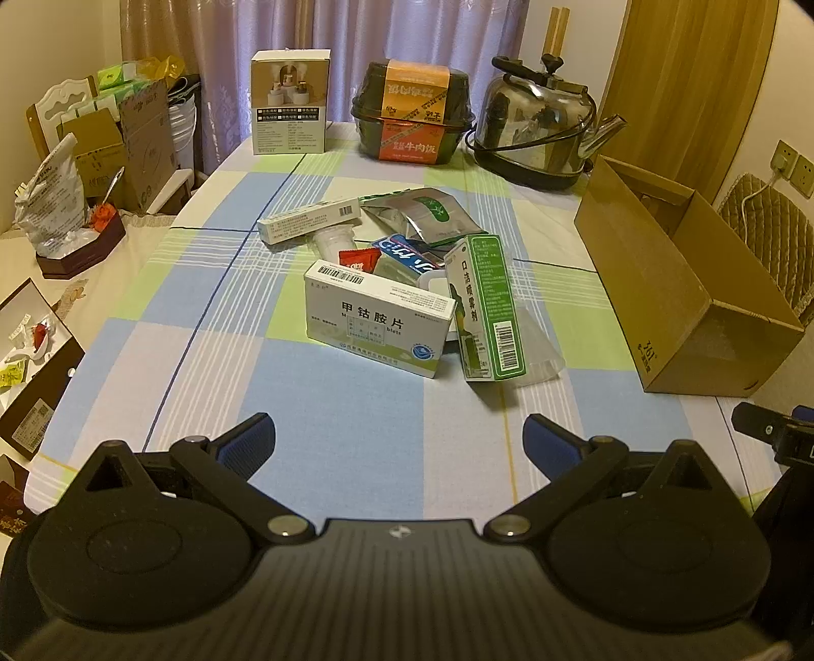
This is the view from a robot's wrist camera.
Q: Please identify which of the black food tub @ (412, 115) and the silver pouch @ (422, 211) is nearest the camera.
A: The silver pouch
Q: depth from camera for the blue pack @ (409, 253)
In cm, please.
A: About 39.7 cm
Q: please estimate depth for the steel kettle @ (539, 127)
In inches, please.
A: About 22.1 in
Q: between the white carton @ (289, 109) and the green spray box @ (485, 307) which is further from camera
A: The white carton
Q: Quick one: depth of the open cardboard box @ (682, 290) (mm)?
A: About 286 mm
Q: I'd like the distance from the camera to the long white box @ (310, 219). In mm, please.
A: About 434 mm
